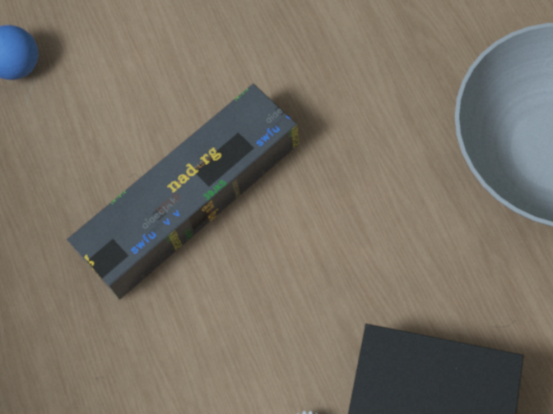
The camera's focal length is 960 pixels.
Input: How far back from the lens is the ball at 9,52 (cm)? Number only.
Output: 73.8
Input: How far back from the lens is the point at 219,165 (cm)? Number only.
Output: 69.7
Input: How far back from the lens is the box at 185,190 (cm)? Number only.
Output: 69.1
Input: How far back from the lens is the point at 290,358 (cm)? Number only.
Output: 67.9
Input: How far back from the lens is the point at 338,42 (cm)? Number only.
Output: 77.2
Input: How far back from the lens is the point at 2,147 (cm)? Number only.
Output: 75.2
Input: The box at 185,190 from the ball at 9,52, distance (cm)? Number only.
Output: 18.2
